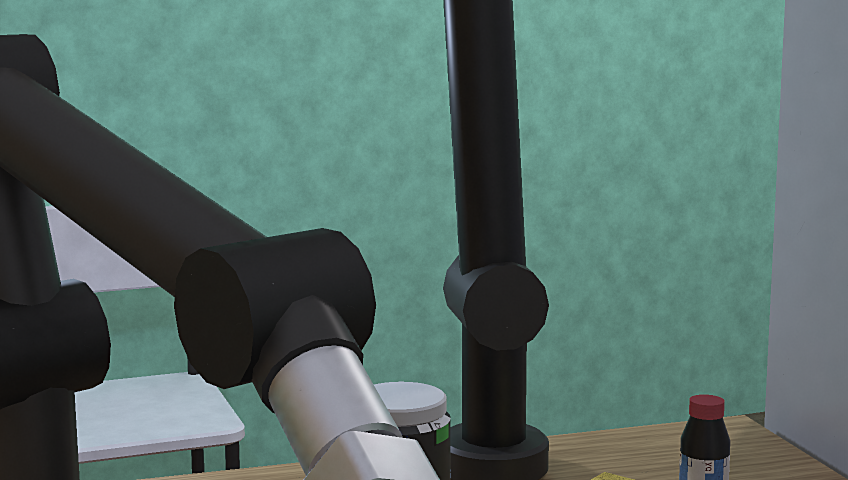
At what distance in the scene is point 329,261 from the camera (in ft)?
3.010

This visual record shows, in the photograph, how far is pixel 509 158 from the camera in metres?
1.248

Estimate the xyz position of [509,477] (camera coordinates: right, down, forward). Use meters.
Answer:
(0.081, 0.225, 1.282)

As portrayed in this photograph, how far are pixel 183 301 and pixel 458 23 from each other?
42.8 centimetres

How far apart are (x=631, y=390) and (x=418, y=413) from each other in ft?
9.544

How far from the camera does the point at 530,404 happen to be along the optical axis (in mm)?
3830

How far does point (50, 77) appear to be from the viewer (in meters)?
1.122

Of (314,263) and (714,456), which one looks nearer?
(314,263)

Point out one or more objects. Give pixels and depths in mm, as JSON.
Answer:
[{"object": "bottle", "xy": [705, 441], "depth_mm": 1165}]

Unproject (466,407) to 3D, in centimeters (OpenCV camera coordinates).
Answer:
(4.1, 16.2, 130.8)

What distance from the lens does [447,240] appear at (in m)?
3.646

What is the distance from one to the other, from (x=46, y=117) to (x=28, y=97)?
0.033 meters

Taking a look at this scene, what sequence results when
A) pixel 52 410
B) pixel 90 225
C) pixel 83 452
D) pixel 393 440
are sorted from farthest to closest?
1. pixel 83 452
2. pixel 52 410
3. pixel 90 225
4. pixel 393 440

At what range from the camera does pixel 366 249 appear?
3.570 m

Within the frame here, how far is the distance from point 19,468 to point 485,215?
464 millimetres

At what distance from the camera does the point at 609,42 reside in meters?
3.702

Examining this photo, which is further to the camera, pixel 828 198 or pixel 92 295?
pixel 828 198

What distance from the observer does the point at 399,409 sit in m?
1.107
